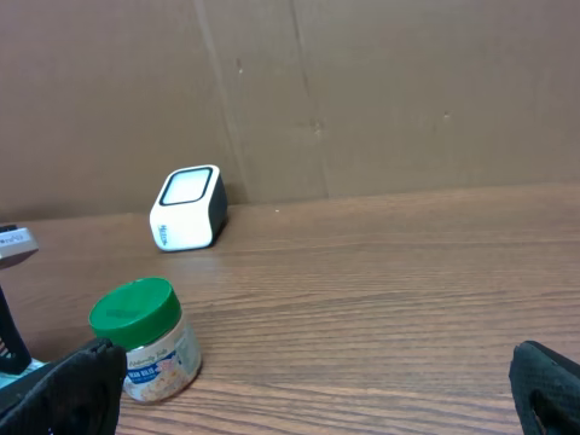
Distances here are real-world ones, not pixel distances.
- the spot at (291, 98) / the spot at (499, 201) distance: 34 cm
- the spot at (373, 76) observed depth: 55 cm
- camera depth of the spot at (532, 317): 32 cm
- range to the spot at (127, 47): 65 cm
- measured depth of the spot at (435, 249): 45 cm
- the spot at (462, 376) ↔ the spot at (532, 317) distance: 9 cm
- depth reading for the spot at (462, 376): 29 cm
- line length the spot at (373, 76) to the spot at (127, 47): 40 cm
